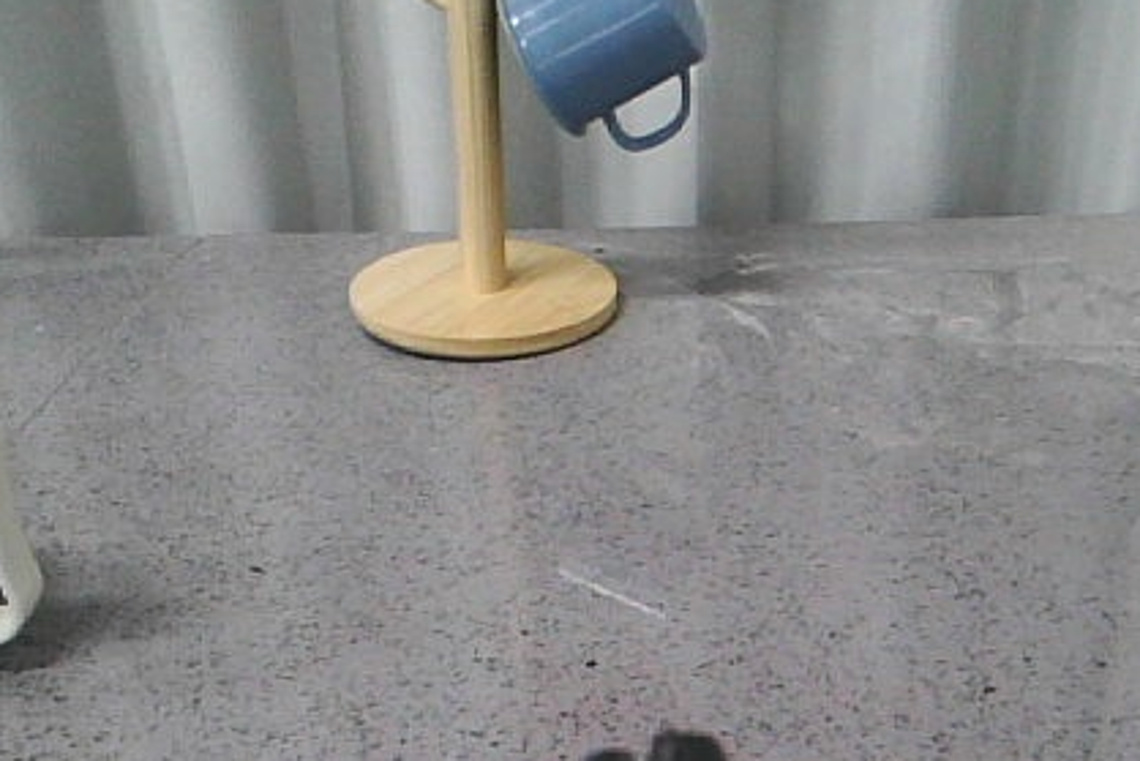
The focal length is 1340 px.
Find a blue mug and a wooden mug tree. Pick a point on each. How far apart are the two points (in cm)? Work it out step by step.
Blue mug: at (601, 20), depth ≈ 53.9 cm
Wooden mug tree: at (486, 293), depth ≈ 63.2 cm
Gap in the image plane ≈ 11.1 cm
Depth gap = 63.2 - 53.9 = 9.3 cm
Total distance = √(gap in the image plane² + depth gap²) = √(11.1² + 9.3²) = 14.5 cm
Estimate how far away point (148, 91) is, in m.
0.734
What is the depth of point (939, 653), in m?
0.397
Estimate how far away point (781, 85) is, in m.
0.759
